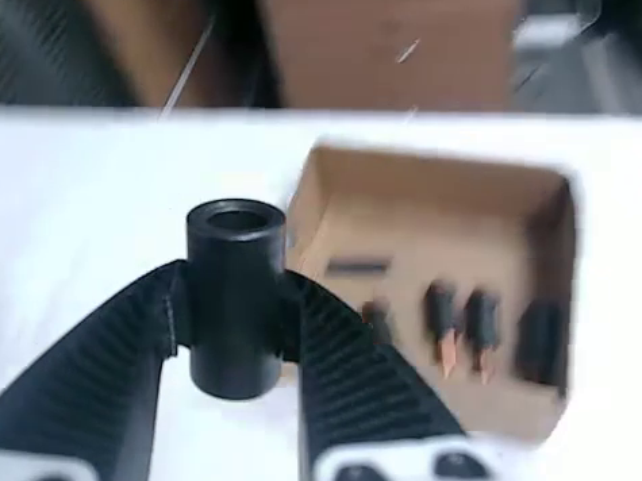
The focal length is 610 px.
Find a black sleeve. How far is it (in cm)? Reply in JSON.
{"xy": [237, 276], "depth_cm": 12.7}
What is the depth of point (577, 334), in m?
0.420
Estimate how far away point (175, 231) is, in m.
0.559
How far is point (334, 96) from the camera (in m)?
1.746
